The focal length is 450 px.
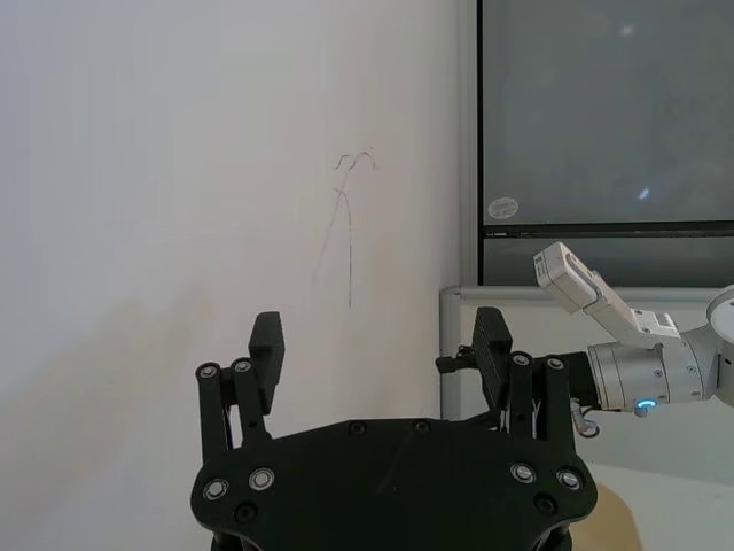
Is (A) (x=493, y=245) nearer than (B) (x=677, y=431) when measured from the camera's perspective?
No

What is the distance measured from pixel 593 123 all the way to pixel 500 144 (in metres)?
0.229

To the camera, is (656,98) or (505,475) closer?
(505,475)

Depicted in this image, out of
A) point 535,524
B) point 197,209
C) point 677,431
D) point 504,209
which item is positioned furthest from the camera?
point 504,209

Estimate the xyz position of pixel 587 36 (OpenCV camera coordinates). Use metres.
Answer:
(0.537, -0.584, 1.082)

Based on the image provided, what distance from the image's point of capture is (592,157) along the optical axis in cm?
115.4

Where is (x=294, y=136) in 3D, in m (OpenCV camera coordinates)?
(-0.057, -0.112, 0.358)

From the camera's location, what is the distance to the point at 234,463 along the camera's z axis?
0.127m

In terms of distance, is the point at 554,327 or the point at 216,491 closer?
the point at 216,491

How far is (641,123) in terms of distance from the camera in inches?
43.42

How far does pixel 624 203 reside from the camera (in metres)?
1.159

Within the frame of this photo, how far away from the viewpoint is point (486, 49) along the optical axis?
45.40 inches

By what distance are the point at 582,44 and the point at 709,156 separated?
0.410 m

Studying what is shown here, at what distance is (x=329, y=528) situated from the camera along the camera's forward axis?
112mm

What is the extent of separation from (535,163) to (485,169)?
128 millimetres

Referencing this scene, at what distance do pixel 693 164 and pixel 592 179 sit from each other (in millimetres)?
225

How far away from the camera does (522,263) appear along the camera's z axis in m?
1.254

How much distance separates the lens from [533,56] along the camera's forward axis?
44.32 inches

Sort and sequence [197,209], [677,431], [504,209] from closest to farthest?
1. [197,209]
2. [677,431]
3. [504,209]

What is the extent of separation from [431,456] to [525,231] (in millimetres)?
1208

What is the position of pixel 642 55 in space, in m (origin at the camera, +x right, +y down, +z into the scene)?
(0.660, -0.528, 1.065)

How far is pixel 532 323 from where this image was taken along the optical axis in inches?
38.07

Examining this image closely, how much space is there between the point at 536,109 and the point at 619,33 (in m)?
0.241
